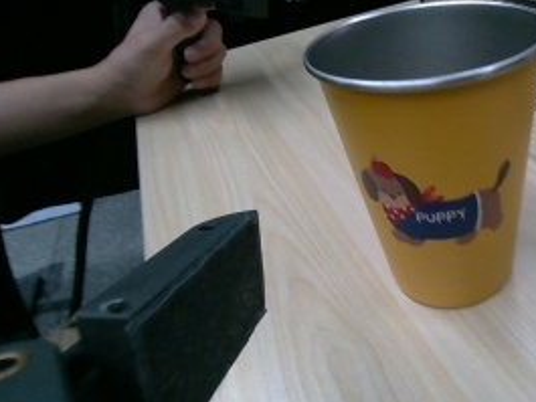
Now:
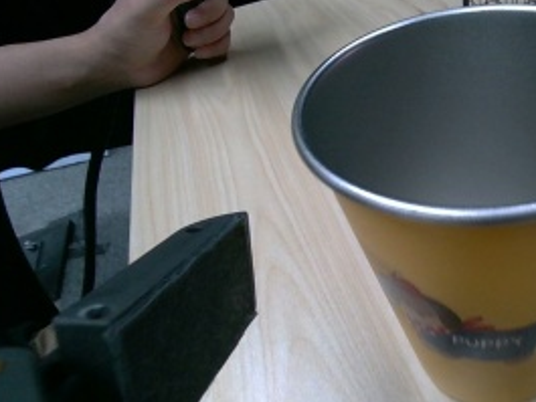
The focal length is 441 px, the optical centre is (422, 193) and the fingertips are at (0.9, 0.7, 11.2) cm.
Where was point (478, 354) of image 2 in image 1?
[436, 232]
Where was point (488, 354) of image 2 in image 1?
[443, 230]
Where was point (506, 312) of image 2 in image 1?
[451, 181]
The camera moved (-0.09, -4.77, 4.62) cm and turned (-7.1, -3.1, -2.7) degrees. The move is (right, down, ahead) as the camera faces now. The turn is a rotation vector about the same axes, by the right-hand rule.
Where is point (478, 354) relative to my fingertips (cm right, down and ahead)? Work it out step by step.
Same point in image 1: (436, 232)
Lens distortion: small
Without the rotation = (436, 232) rotated by (7.1, 3.1, 2.7) degrees = (459, 178)
Disparity in y = 178 - 354 = -176 px
Pixels from centre = 178 - 193 = -15 px
Depth = (focal length * move down - pixels from centre * move ahead) / disparity = (441 * (-4.77) - (-15) * 4.62) / (-176) = (-2103.57 - (-69.3)) / (-176) = -2034.27 / (-176) = 11.6 cm
Right of the camera = (x - centre x) * depth / focal length = (478 - 422) * 11.6 / 441 = 1.5 cm
Down from the camera = (y - centre y) * depth / focal length = (354 - 193) * 11.6 / 441 = 4.2 cm
Offset = (right, down, depth) - fingertips = (1.5, 4.2, 11.6) - (0.9, 0.7, 11.2) = (0.6, 3.5, 0.4) cm
Between the fingers? no
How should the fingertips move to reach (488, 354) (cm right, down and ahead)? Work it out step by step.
Same point in image 1: (443, 230)
Lens distortion: small
Without the rotation = (443, 230) rotated by (7.1, 3.1, 2.7) degrees = (466, 177)
Disparity in y = 177 - 354 = -177 px
Pixels from centre = 177 - 193 = -16 px
Depth = (focal length * move down - pixels from centre * move ahead) / disparity = (441 * (-4.77) - (-16) * 4.62) / (-177) = (-2103.57 - (-73.92)) / (-177) = -2029.65 / (-177) = 11.5 cm
Right of the camera = (x - centre x) * depth / focal length = (488 - 422) * 11.5 / 441 = 1.7 cm
Down from the camera = (y - centre y) * depth / focal length = (354 - 193) * 11.5 / 441 = 4.2 cm
Offset = (right, down, depth) - fingertips = (1.7, 4.2, 11.5) - (0.9, 0.7, 11.2) = (0.8, 3.5, 0.3) cm
Between the fingers? no
